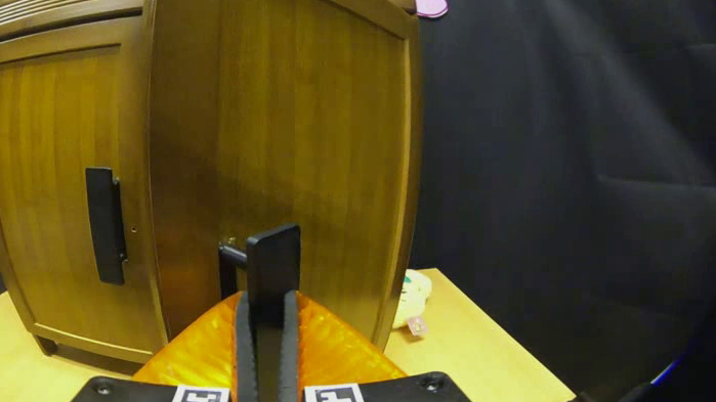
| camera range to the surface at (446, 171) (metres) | 1.002 |
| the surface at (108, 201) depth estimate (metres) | 0.251 |
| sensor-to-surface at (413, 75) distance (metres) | 0.320 |
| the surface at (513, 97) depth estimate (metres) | 0.960 |
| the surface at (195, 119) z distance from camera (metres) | 0.132 |
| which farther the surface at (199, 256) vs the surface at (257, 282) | surface at (199, 256) |
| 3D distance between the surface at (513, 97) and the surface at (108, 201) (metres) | 1.122 |
